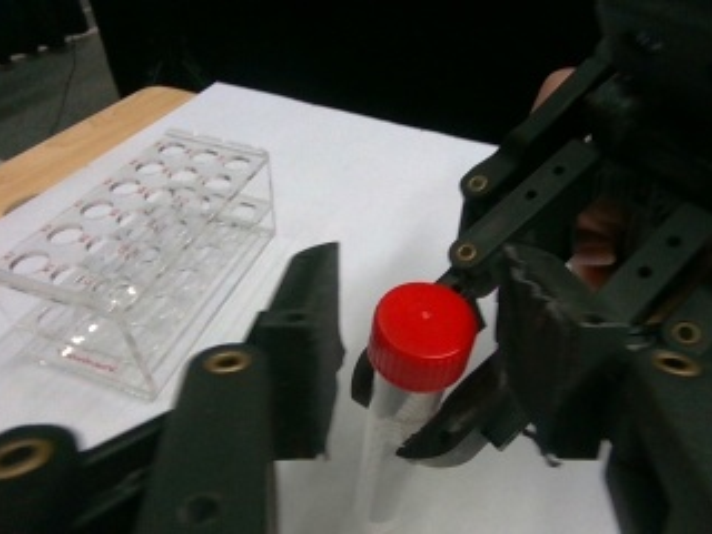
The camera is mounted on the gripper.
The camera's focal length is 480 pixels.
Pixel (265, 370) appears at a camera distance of 70 millimeters.
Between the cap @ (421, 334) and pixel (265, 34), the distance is 1260 millimeters.
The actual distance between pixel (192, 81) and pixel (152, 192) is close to 1346 millimeters.
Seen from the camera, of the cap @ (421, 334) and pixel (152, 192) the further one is pixel (152, 192).
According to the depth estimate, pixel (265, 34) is 1188 millimeters from the camera.
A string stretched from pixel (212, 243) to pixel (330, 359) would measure 246 millimeters.
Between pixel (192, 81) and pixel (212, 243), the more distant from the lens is pixel (192, 81).
